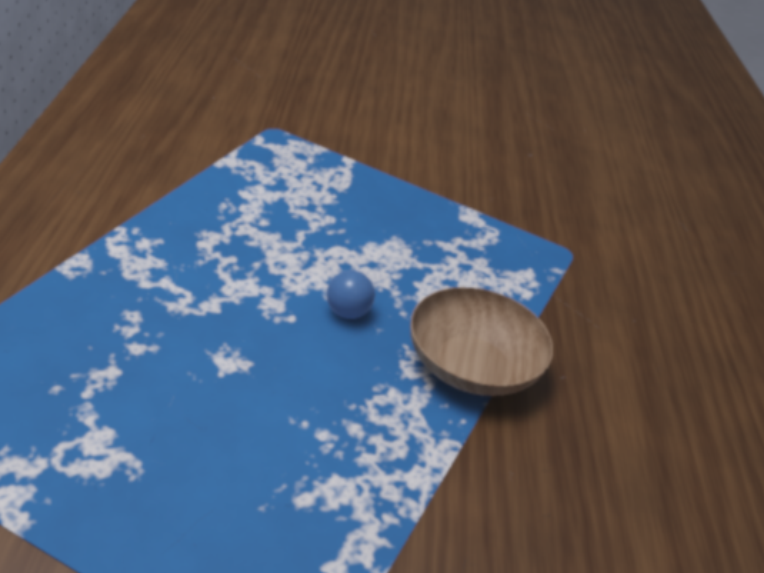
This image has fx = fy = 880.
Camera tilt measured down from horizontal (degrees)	38
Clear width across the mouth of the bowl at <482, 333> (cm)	11.1
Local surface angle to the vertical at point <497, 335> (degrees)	60
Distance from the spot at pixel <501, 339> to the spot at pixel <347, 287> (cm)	13.6
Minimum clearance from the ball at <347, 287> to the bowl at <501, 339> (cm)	3.6
